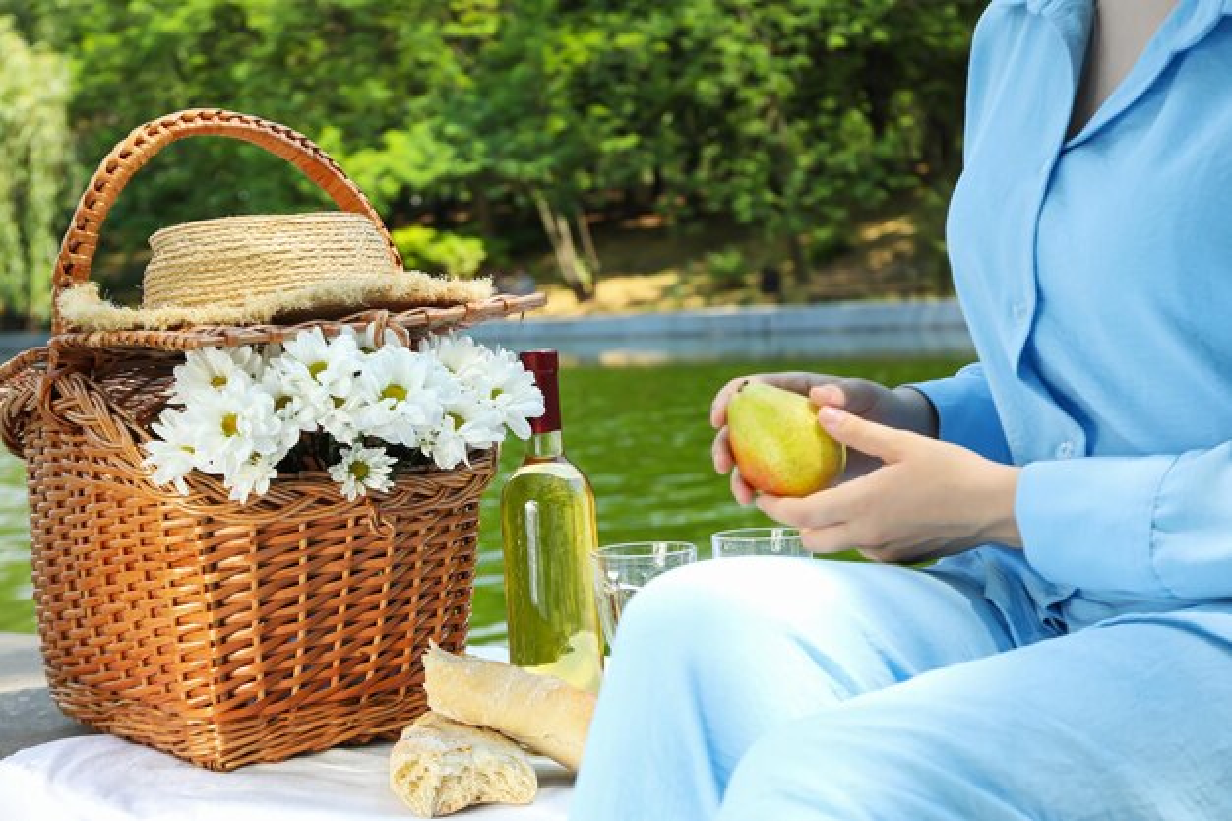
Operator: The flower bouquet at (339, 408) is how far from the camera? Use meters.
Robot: 2.092 meters
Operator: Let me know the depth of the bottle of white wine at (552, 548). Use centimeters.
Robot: 222.7 centimeters
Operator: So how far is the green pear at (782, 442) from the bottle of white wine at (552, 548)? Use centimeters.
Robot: 49.0 centimeters
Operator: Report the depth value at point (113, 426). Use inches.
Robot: 84.6 inches
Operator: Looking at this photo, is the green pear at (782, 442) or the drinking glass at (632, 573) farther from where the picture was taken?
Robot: The drinking glass
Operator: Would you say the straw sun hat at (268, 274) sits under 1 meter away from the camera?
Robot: No
